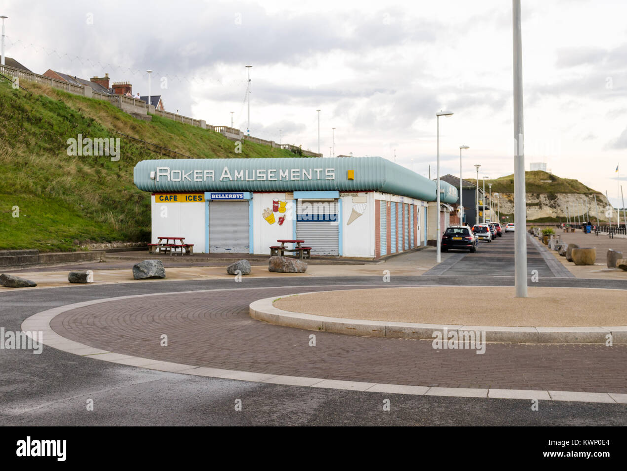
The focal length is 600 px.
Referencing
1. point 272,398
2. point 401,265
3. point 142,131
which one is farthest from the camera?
point 142,131

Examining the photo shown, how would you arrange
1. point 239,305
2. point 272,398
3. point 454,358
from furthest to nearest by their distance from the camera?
point 239,305
point 454,358
point 272,398

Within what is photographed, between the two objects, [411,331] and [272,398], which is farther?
[411,331]

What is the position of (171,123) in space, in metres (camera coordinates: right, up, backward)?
(-16.55, 13.06, -69.61)

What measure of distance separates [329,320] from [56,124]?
40152 mm

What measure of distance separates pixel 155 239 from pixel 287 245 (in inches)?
310

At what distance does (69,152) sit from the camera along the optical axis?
41174mm

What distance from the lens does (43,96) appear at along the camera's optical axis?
47108 mm

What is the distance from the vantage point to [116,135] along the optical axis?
50580mm

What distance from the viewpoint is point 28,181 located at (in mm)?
33737

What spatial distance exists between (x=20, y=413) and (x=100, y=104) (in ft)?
187

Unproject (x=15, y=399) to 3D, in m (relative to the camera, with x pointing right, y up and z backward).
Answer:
(-2.88, -1.59, -5.76)

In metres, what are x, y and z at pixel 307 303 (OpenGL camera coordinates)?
(-0.12, -1.38, -12.04)

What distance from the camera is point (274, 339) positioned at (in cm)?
912

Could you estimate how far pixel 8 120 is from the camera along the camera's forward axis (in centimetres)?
3992

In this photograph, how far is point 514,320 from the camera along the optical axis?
9432 millimetres

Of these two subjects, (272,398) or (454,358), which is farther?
(454,358)

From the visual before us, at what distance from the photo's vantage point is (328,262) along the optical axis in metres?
29.0

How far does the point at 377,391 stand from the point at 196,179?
27479mm

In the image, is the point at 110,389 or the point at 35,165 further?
the point at 35,165

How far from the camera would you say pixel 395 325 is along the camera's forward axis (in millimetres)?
9243

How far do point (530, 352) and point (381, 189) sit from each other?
23.5 meters

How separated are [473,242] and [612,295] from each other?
2590 cm
